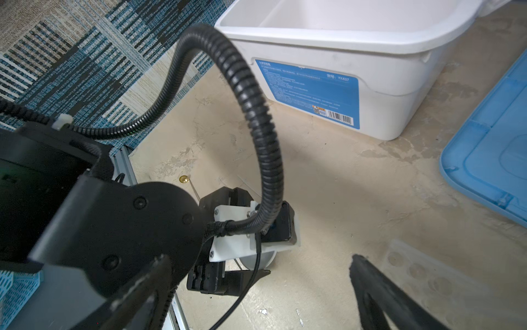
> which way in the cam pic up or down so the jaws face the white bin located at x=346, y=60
Up
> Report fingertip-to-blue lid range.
29.6 cm
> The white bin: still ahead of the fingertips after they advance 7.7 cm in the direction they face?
Yes
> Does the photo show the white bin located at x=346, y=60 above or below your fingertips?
Above
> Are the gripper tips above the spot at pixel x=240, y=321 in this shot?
Yes
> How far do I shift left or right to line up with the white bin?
Right by 9.4 cm
